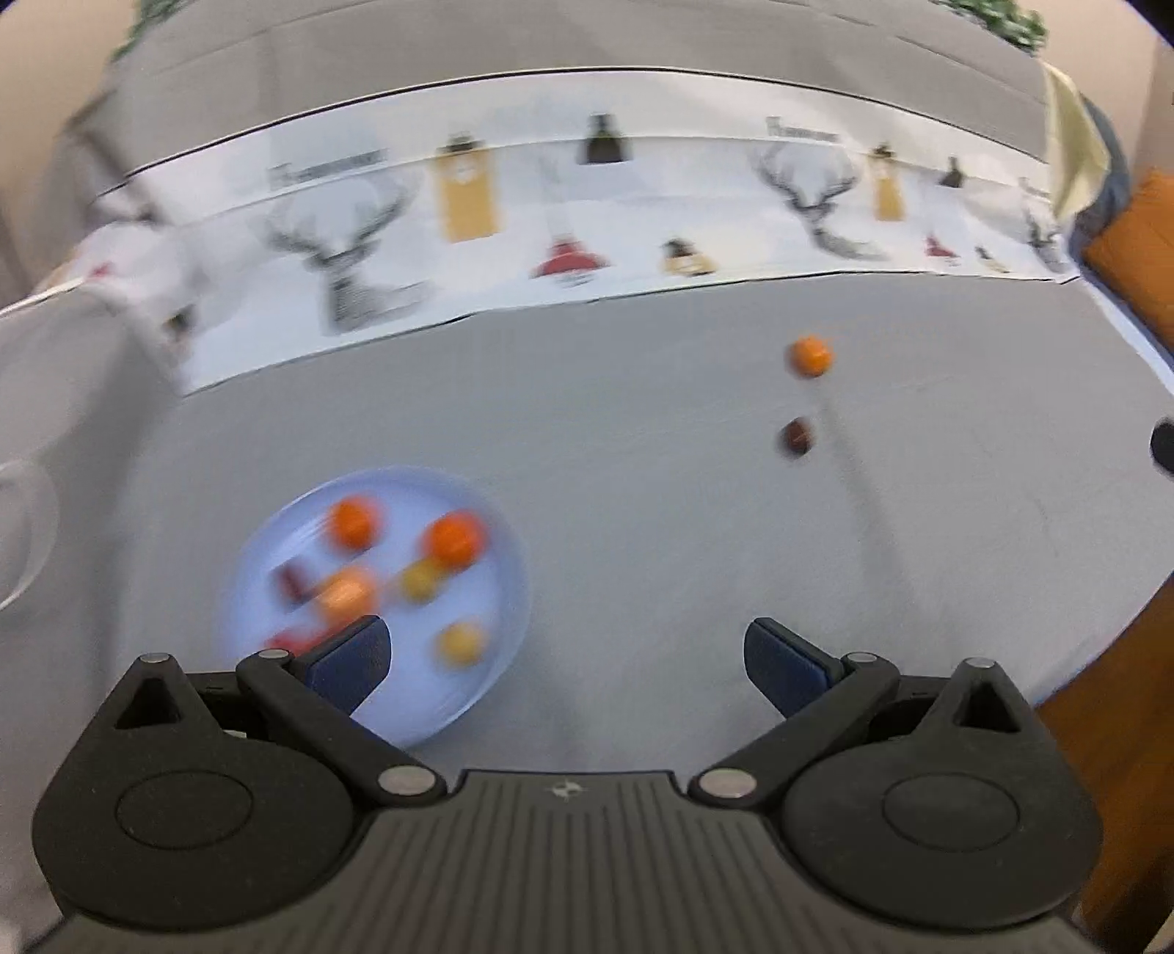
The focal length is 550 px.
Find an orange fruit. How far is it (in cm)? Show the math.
Position in the image: (454, 541)
Opposite edges: (435, 560), (477, 518)
Apparent span = √((477 - 435)² + (560 - 518)²) = 59 px
Actual span ≈ 3.9 cm
Depth = focal length × actual span / apparent span = 550 × 3.9 / 59 = 36.4 cm
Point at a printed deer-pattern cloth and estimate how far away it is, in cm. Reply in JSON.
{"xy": [397, 213], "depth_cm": 54.4}
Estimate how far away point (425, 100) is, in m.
0.484
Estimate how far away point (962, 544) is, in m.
0.352
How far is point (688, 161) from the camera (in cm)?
58.2
